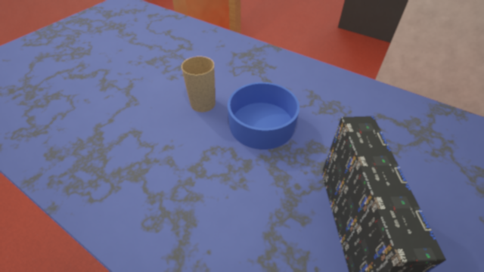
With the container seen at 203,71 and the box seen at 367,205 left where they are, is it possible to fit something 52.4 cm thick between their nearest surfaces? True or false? false
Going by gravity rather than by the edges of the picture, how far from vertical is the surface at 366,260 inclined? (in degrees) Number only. 0
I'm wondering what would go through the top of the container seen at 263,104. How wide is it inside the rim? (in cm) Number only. 12.2
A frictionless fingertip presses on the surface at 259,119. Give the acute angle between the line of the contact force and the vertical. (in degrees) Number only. 0
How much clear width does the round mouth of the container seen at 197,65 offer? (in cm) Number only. 5.8
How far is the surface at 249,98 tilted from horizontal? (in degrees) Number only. 88
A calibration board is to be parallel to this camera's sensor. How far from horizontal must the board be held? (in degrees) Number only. 42
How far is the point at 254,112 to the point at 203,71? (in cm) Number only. 13.3
